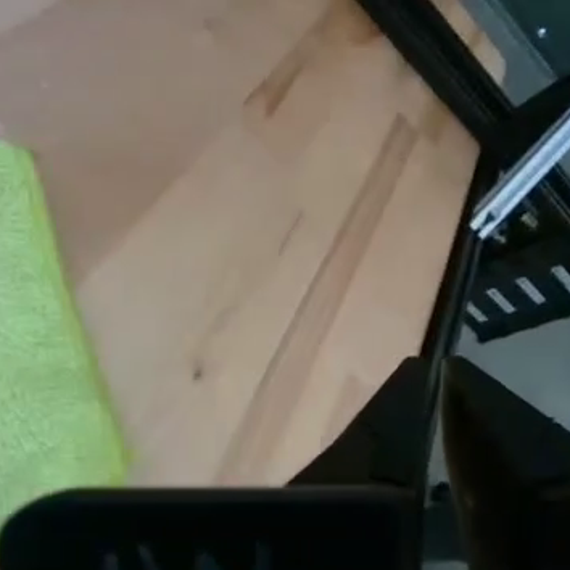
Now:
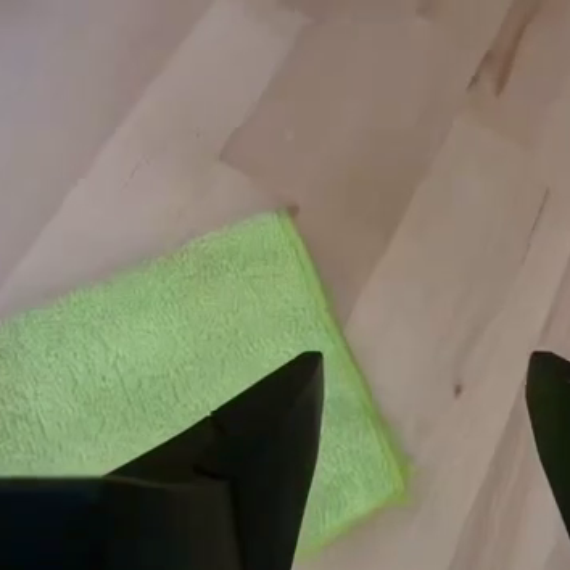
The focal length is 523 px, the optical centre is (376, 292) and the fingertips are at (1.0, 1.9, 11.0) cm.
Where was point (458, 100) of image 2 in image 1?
[230, 112]
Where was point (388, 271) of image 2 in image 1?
[137, 243]
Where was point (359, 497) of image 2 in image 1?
[64, 475]
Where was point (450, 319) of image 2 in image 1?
[197, 304]
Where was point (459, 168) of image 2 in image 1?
[224, 169]
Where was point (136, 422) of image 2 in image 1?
out of view
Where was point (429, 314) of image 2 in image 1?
[175, 295]
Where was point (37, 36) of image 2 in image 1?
out of view
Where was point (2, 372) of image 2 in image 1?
out of view
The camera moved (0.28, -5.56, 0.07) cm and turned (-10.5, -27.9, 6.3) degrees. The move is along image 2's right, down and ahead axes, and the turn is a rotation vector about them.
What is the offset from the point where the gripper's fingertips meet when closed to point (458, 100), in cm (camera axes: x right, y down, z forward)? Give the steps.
Match in image 1: (230, 112)
Lens distortion: small
Corrected for the turn = (230, 112) rotated by (10.5, 27.9, -6.3) degrees = (463, 5)
Shift in y = 5 - 100 = -95 px
Pixels from centre = 5 - 292 = -287 px
Depth = (focal length * move down - pixels from centre * move ahead) / shift = (523 * (-5.56) - (-287) * 0.07) / (-95) = (-2907.88 - (-20.09)) / (-95) = -2887.79 / (-95) = 30.4 cm
Right of the camera = (x - centre x) * depth / focal length = (458 - 376) * 30.4 / 523 = 4.8 cm
Down from the camera = (y - centre y) * depth / focal length = (100 - 292) * 30.4 / 523 = -11.2 cm
Offset = (right, down, depth) - fingertips = (4.8, -11.2, 30.4) - (1.0, 1.9, 11.0) = (3.8, -13.1, 19.4) cm
Would the fingertips close on that exact spot? no
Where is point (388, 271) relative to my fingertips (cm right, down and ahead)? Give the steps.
Match in image 1: (137, 243)
Lens distortion: small
Corrected for the turn = (137, 243) rotated by (10.5, 27.9, -6.3) degrees = (395, 163)
Shift in y = 163 - 271 = -108 px
Pixels from centre = 163 - 292 = -129 px
Depth = (focal length * move down - pixels from centre * move ahead) / shift = (523 * (-5.56) - (-129) * 0.07) / (-108) = (-2907.88 - (-9.03)) / (-108) = -2898.85 / (-108) = 26.8 cm
Right of the camera = (x - centre x) * depth / focal length = (388 - 376) * 26.8 / 523 = 0.6 cm
Down from the camera = (y - centre y) * depth / focal length = (271 - 292) * 26.8 / 523 = -1.1 cm
Offset = (right, down, depth) - fingertips = (0.6, -1.1, 26.8) - (1.0, 1.9, 11.0) = (-0.4, -3.0, 15.8) cm
Would the fingertips close on that exact spot? no
